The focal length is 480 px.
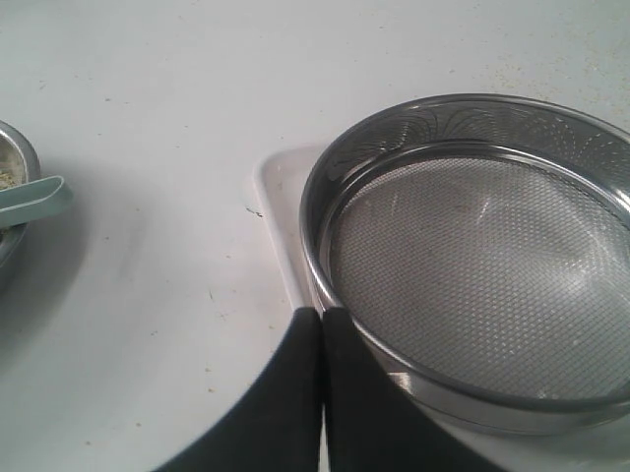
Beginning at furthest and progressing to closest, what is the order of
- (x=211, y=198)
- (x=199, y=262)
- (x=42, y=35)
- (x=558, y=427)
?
(x=42, y=35) > (x=211, y=198) > (x=199, y=262) > (x=558, y=427)

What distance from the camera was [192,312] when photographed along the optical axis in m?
0.270

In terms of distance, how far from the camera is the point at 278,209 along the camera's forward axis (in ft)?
1.065

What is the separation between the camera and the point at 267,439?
6.6 cm

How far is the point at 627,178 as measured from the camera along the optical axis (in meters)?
0.291

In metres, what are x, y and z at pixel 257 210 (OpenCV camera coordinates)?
(-0.038, -0.002, 0.326)

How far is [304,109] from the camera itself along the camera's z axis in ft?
1.357

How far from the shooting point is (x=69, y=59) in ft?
1.551

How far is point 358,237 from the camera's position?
12.02 inches

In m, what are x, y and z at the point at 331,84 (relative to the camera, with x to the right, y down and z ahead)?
(0.016, -0.119, 0.444)

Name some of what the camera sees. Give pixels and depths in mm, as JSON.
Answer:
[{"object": "white tray", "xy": [279, 192], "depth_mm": 337}, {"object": "pale green handle", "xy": [34, 194], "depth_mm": 255}]

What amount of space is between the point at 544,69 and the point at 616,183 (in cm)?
20.8

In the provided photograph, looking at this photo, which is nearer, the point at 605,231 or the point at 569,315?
the point at 569,315

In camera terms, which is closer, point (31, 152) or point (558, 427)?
point (558, 427)

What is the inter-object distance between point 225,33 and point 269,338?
0.368m

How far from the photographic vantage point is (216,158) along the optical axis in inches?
14.40

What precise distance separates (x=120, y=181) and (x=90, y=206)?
2.9cm

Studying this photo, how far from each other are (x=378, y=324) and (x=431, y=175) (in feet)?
0.406
